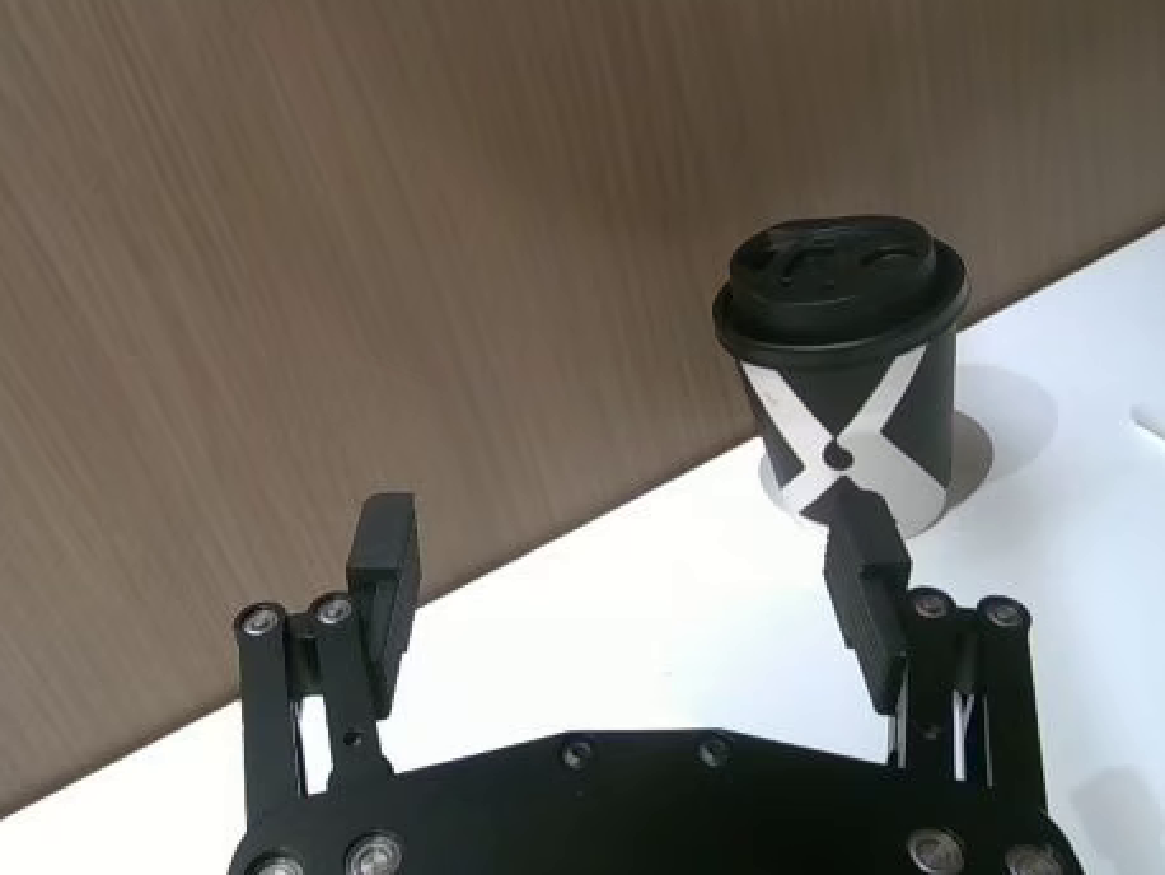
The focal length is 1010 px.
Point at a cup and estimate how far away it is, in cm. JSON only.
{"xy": [835, 309], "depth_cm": 33.0}
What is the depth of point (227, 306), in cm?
34.9
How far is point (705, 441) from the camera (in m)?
0.460
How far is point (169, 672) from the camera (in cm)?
38.1
